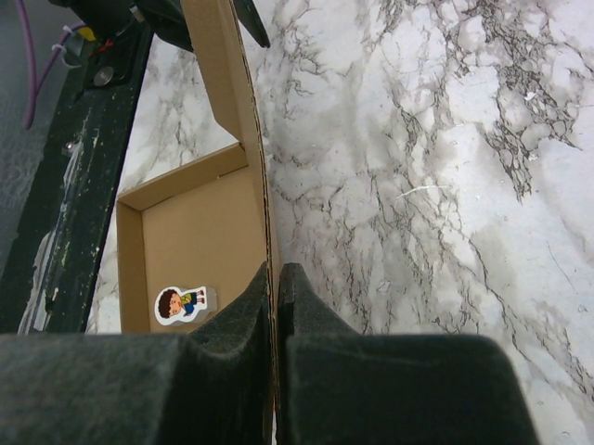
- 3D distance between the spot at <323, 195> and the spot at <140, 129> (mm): 241
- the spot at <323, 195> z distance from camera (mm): 313
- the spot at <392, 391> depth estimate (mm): 31
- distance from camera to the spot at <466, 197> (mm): 275
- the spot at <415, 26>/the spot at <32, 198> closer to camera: spot at <415, 26>
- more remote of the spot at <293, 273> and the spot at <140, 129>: spot at <140, 129>
